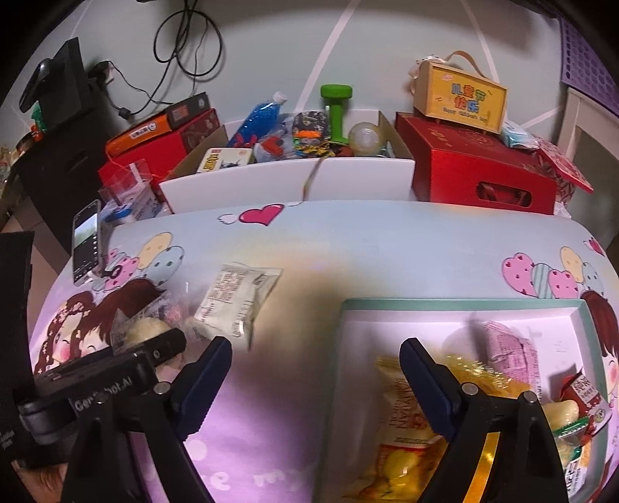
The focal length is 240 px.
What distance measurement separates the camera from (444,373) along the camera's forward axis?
78 mm

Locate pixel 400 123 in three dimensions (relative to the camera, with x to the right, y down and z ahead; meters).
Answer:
(0.192, -0.329, 0.424)

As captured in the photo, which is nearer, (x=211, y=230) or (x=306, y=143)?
(x=211, y=230)

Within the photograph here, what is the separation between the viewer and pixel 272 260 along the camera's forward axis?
238mm

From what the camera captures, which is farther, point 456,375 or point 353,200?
point 353,200

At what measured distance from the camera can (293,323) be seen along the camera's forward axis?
0.636 ft

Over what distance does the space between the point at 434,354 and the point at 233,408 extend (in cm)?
16.1

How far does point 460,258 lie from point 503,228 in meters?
0.11

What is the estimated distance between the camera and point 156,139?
372 mm

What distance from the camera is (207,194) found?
334 millimetres

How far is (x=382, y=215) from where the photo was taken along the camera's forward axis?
272 mm

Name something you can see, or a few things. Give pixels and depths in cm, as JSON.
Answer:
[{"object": "cartoon-printed tablecloth", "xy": [348, 248], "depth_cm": 24.1}, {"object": "yellow gift box", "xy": [459, 97], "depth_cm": 32.4}]

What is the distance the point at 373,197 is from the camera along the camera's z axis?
1.057 feet

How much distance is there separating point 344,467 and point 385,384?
0.07 metres

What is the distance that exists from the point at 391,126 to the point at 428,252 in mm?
307

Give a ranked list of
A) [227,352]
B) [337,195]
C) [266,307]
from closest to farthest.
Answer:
[227,352] < [266,307] < [337,195]

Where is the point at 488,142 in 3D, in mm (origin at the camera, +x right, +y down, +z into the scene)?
(365, -273, 340)

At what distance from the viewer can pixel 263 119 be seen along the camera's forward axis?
446 millimetres
